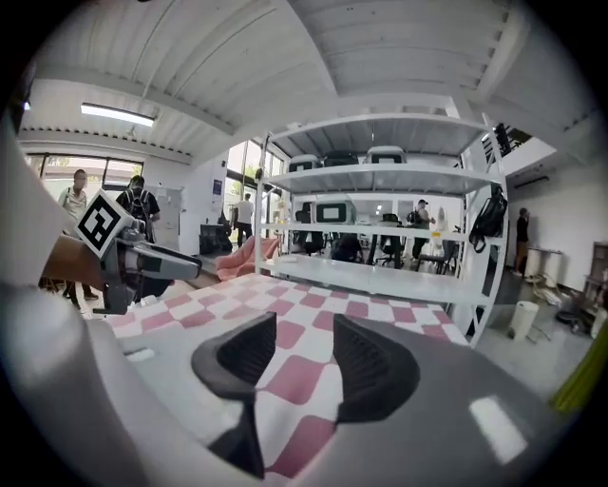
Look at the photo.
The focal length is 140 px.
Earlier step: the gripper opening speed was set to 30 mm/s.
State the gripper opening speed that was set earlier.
The gripper opening speed was set to 30 mm/s.

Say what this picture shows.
A wide-angle view past two dark gripper fingers shows a checkered surface, a white multi-tier shelving unit and several people in a bright workshop-like room.

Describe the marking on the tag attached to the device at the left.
It is a black-and-white square marker pattern, turned so it looks like a diamond.

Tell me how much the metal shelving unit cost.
Can't tell from the photo.

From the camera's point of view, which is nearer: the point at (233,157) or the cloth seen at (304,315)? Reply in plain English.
Between the point at (233,157) and the cloth seen at (304,315), the lens is nearest to the cloth seen at (304,315).

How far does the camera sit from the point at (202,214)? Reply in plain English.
The distance from the camera to the point at (202,214) comes out to 11.8 ft.

